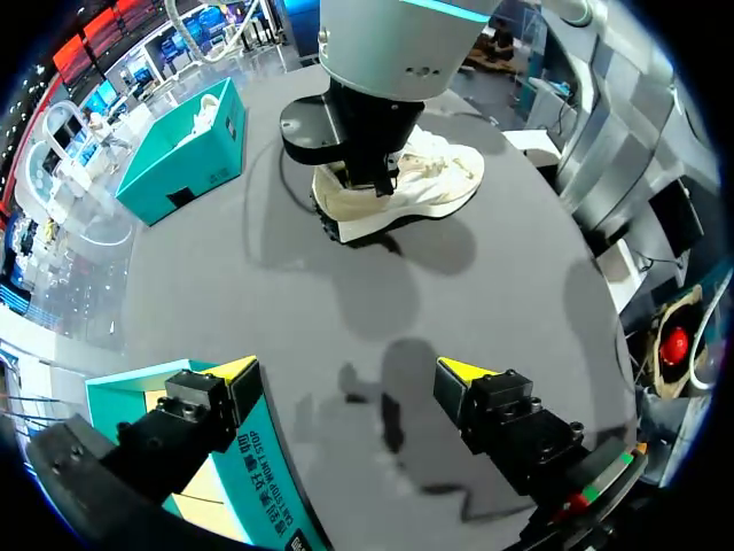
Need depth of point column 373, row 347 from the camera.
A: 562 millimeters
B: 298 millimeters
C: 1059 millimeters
B: 298 millimeters
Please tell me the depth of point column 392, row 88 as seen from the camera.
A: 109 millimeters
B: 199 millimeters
A: 109 millimeters
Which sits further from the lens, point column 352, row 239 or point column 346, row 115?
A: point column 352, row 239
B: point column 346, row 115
A: point column 352, row 239
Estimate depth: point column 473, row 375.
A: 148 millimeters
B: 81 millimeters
B: 81 millimeters
